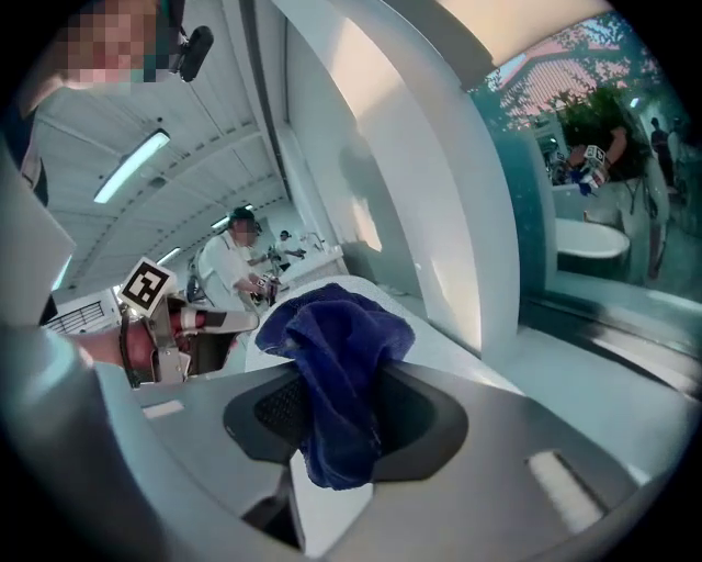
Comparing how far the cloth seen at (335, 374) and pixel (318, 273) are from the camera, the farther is pixel (318, 273).
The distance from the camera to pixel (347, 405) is 3.3 in.
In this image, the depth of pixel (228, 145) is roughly 59.9 in.
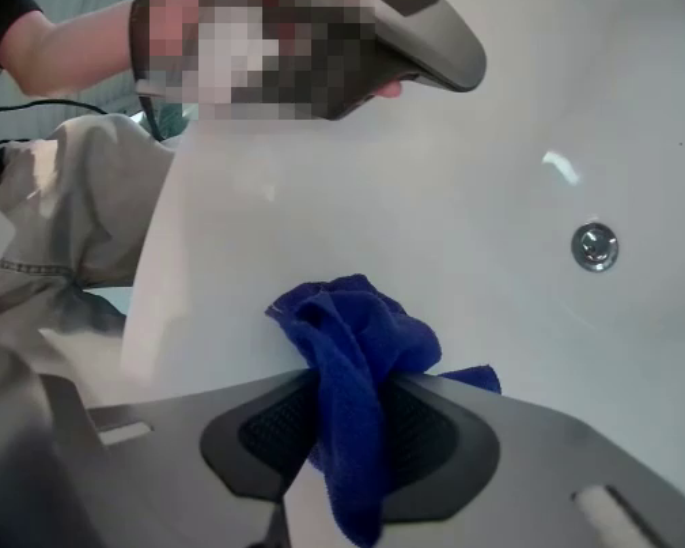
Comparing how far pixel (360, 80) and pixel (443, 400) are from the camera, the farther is pixel (360, 80).
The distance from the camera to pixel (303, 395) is 3.2 in.
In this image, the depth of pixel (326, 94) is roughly 4.0 in.
